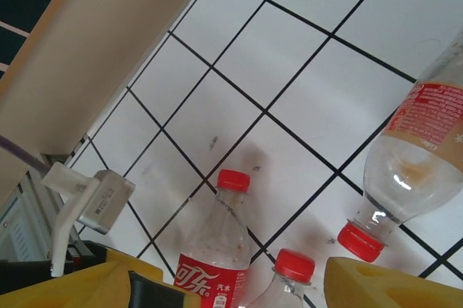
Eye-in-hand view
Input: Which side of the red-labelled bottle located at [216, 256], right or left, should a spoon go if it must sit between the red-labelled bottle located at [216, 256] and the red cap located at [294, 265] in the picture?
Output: right
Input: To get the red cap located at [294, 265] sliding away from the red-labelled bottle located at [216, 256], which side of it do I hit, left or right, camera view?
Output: left
